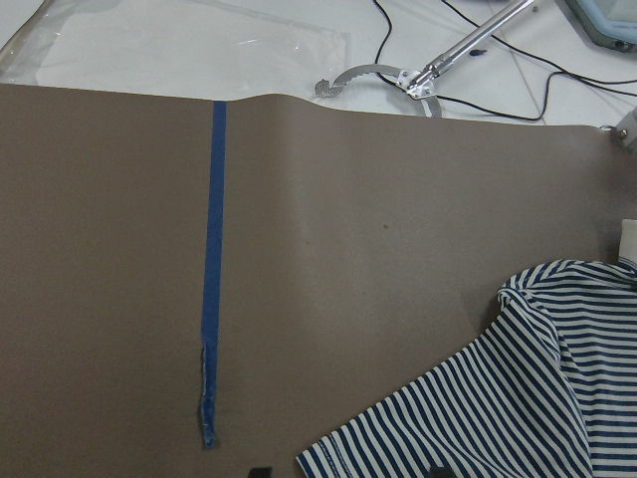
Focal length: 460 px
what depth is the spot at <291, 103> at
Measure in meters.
0.382
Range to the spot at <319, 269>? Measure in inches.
12.1
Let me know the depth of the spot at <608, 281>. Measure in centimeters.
34.0
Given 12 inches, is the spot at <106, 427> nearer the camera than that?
Yes
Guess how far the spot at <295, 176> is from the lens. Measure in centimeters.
34.4
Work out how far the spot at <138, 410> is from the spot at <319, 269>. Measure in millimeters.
135
